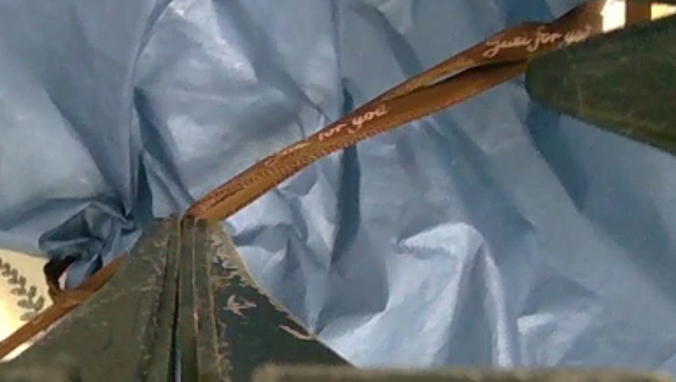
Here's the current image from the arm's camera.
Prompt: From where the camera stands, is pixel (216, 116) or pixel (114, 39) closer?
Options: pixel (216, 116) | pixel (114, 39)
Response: pixel (114, 39)

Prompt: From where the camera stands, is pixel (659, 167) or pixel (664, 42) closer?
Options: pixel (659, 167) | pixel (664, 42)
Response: pixel (664, 42)

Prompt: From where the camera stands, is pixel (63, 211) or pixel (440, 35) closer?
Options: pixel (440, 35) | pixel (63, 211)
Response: pixel (63, 211)

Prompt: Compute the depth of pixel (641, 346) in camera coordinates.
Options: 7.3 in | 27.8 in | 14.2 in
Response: 7.3 in

